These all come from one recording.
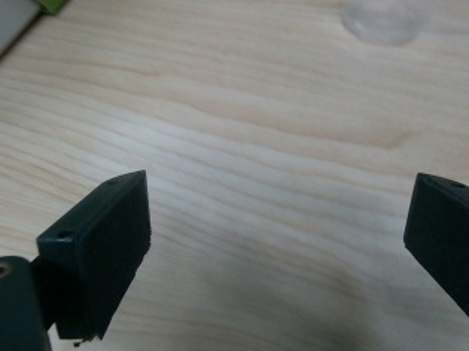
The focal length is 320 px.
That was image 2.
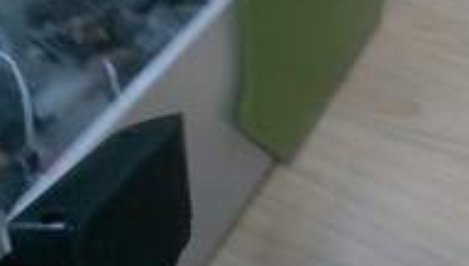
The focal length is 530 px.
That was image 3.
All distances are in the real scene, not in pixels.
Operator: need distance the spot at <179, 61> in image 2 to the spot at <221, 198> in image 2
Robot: About 3.6 inches.
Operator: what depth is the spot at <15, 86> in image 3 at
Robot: About 7.0 inches.
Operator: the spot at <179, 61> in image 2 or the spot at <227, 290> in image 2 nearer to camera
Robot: The spot at <227, 290> in image 2.
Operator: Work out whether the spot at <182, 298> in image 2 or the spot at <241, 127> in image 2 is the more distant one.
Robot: The spot at <241, 127> in image 2.
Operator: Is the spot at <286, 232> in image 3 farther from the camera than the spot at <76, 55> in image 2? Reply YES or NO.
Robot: YES.
